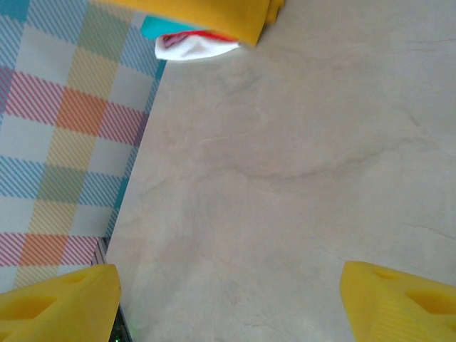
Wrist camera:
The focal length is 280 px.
**Question:** Looking at this frame, how far are the fingertips from the yellow cloth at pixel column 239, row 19 (centimeters)? Answer in a sentence.
**Answer:** From the fingertips, the distance to the yellow cloth comes to 31.7 cm.

